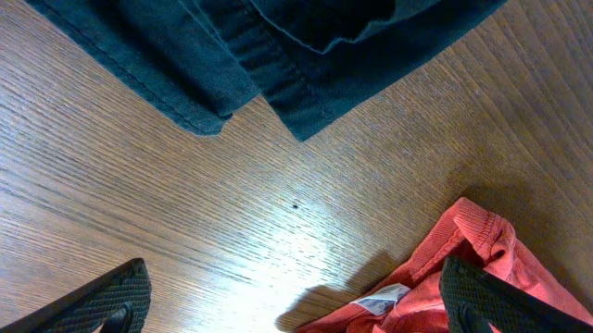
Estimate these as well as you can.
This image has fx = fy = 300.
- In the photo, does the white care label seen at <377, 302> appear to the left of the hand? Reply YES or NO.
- NO
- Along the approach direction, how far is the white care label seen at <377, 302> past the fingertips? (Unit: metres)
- The white care label seen at <377, 302>: 0.068 m.
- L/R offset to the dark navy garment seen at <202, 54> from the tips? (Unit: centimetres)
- Roughly 2.7 cm to the left for the dark navy garment seen at <202, 54>.
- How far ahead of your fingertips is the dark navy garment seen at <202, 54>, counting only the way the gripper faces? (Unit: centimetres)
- Something like 2.4 cm.
